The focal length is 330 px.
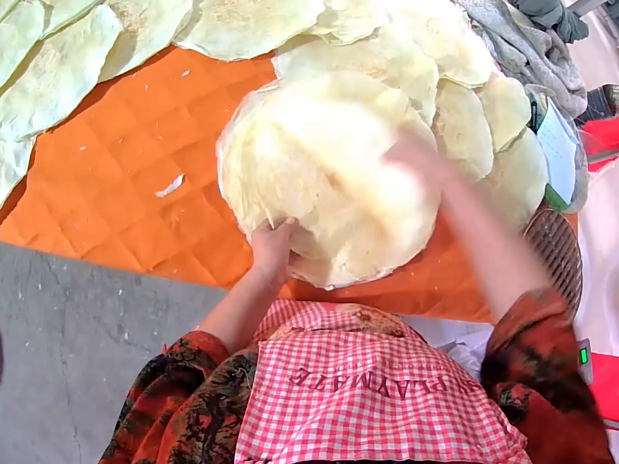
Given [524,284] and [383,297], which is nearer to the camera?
[524,284]

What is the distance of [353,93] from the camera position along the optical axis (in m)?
0.60

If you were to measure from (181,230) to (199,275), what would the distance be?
0.265 ft

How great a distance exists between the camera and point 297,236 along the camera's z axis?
546mm

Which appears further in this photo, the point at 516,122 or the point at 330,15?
the point at 516,122

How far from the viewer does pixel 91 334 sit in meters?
1.10

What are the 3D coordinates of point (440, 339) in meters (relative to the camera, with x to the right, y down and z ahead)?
(0.566, 0.457, 1.281)

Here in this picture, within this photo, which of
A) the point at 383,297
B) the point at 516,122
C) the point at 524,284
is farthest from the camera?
the point at 516,122

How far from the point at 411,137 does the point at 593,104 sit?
2394 millimetres

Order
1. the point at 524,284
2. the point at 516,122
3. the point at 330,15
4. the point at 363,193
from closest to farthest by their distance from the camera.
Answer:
the point at 524,284, the point at 363,193, the point at 330,15, the point at 516,122

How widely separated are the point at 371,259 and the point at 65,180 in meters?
0.59

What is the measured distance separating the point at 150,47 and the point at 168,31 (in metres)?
0.05

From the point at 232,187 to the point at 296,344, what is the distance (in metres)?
0.31

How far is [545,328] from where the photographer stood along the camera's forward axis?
0.851 ft

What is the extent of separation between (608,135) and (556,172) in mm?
1201

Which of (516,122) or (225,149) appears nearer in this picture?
(225,149)

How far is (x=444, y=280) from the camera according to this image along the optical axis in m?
0.67

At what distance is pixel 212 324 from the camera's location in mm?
393

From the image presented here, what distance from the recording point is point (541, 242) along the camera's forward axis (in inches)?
30.43

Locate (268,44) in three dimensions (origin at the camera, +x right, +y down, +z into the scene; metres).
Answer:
(-0.086, -0.398, 0.610)

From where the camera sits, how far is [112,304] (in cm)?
113.3

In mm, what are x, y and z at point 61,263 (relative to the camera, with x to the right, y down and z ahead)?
(-1047, 108, 1093)

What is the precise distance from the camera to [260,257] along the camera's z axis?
47.5 centimetres
